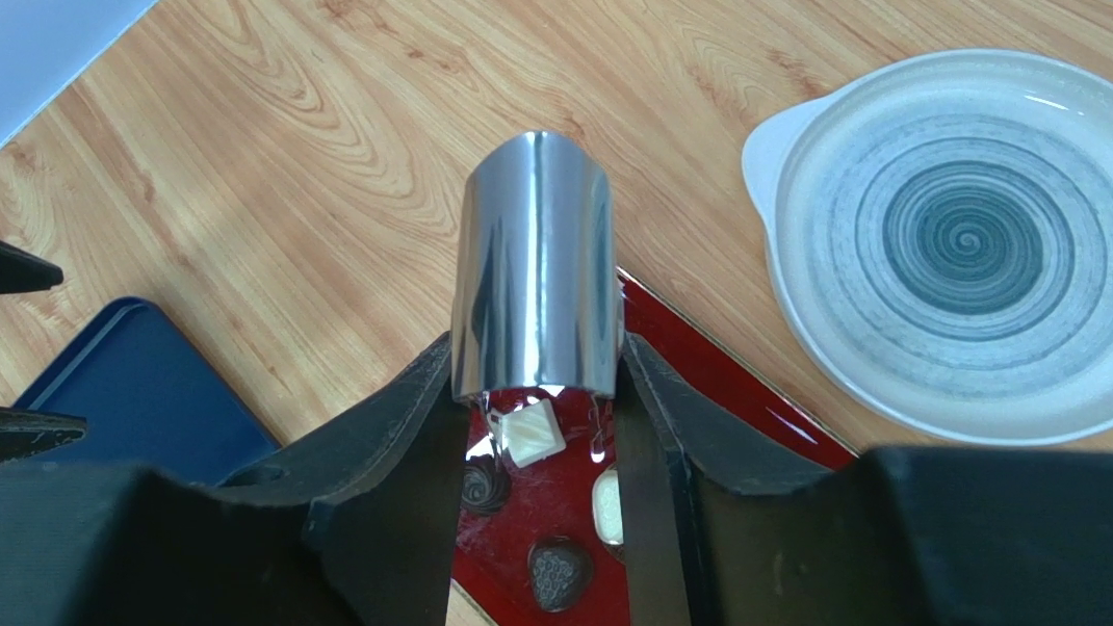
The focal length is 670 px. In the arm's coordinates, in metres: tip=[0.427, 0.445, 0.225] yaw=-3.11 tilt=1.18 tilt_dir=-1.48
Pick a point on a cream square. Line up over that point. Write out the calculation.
Cream square: pixel (526, 434)
Going straight down, the gripper lands at: (535, 347)
Offset right in the picture ≈ -0.036 m
Offset up in the picture ≈ -0.008 m
Picture right, in the arm's axes = (cos(yaw), sin(yaw)) = (cos(-3.11), sin(-3.11)) = (-1.000, -0.032)
Picture up, in the arm's axes = (-sin(yaw), cos(yaw)) = (0.032, -1.000)
Move = offset right × picture right + offset up × picture up = -0.036 × (-1.000, -0.032) + (-0.008) × (0.032, -1.000) = (0.036, 0.009) m
Goal = tip + move = (0.427, 0.445) + (0.036, 0.009) = (0.463, 0.454) m
Length of the move = √(0.036² + 0.009²) = 0.037 m
Lined up before the move (within 0.02 m)? 0.037 ≥ 0.02, so no
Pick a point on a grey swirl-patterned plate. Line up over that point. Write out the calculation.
Grey swirl-patterned plate: pixel (977, 233)
Going straight down, the gripper lands at: (535, 347)
Offset right in the picture ≈ 0.181 m
Offset up in the picture ≈ 0.080 m
Picture right, in the arm's axes = (cos(yaw), sin(yaw)) = (cos(-3.11), sin(-3.11)) = (-1.000, -0.032)
Picture up, in the arm's axes = (-sin(yaw), cos(yaw)) = (0.032, -1.000)
Move = offset right × picture right + offset up × picture up = 0.181 × (-1.000, -0.032) + 0.080 × (0.032, -1.000) = (-0.178, -0.086) m
Goal = tip + move = (0.427, 0.445) + (-0.178, -0.086) = (0.249, 0.359) m
Length of the move = √((-0.178)² + (-0.086)²) = 0.198 m
Lined up before the move (within 0.02 m)? 0.198 ≥ 0.02, so no
